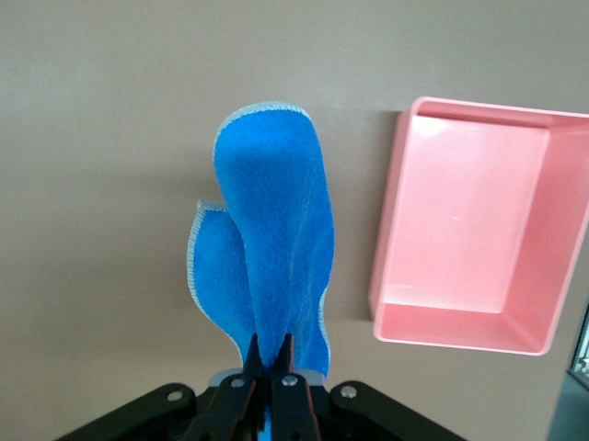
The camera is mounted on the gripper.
Estimate the camera's range to point 370,407.
A) 0.7 inches B) 1.3 inches C) 2.2 inches D) 4.0 inches
D) 4.0 inches
Estimate the camera's range to point 203,16.
A) 19.1 inches B) 9.9 inches
A) 19.1 inches
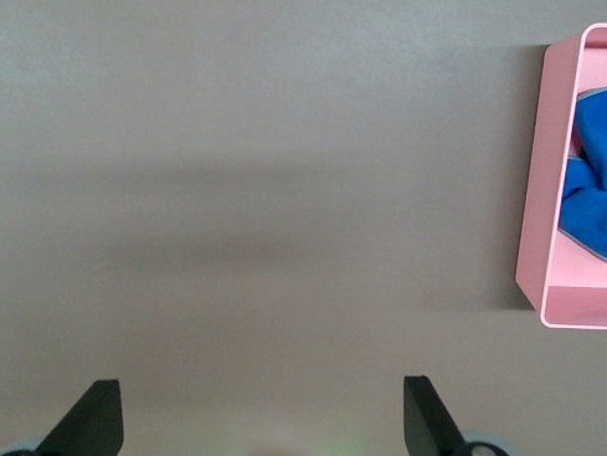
Estimate the camera's range to point 252,168.
A) 12.2 inches B) 24.0 inches
B) 24.0 inches
Estimate the camera's range to point 68,231.
A) 12.0 inches B) 5.7 inches C) 25.4 inches
C) 25.4 inches
